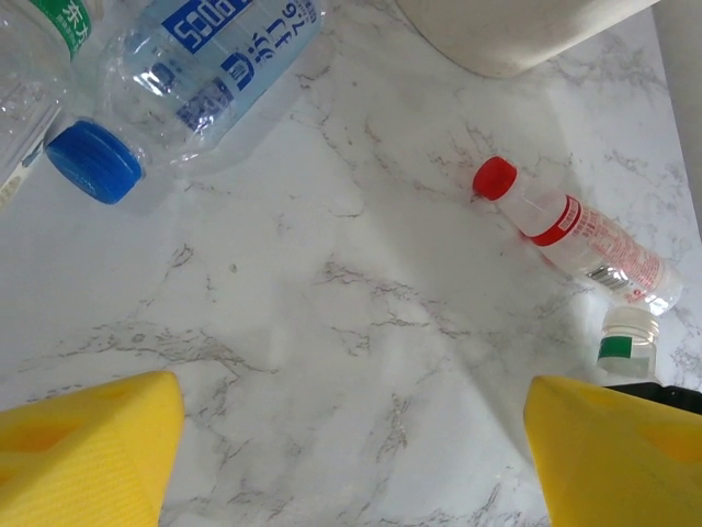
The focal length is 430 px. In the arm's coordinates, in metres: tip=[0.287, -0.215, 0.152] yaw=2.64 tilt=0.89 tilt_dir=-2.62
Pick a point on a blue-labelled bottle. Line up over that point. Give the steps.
Blue-labelled bottle: pixel (181, 74)
Spot straight below the gripper: (200, 369)
Offset right in the picture ~ -0.031 m
Offset up in the picture ~ 0.122 m
Picture right, in the arm's axes = (cos(yaw), sin(yaw)) = (cos(2.64), sin(2.64)) = (-0.877, 0.481)
Picture up, in the arm's axes = (-sin(yaw), cos(yaw)) = (-0.481, -0.877)
Move = offset right * picture right + offset up * picture up = -0.031 * (-0.877, 0.481) + 0.122 * (-0.481, -0.877) = (-0.031, -0.122) m
Target = tip + move = (0.287, -0.215) + (-0.031, -0.122) = (0.256, -0.337) m
Length of the move = sqrt((-0.031)**2 + (-0.122)**2) = 0.126 m
Already lined up (within 0.02 m)? 0.126 >= 0.02, so no
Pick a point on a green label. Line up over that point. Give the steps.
Green label: pixel (612, 346)
Spot straight below the gripper: (200, 369)
Offset right in the picture ~ 0.270 m
Offset up in the picture ~ 0.015 m
Picture right, in the arm's axes = (cos(yaw), sin(yaw)) = (cos(2.64), sin(2.64)) = (-0.877, 0.481)
Picture up, in the arm's axes = (-sin(yaw), cos(yaw)) = (-0.481, -0.877)
Move = offset right * picture right + offset up * picture up = 0.270 * (-0.877, 0.481) + 0.015 * (-0.481, -0.877) = (-0.244, 0.117) m
Target = tip + move = (0.287, -0.215) + (-0.244, 0.117) = (0.043, -0.098) m
Length of the move = sqrt((-0.244)**2 + 0.117**2) = 0.271 m
Already lined up (within 0.02 m)? 0.271 >= 0.02, so no
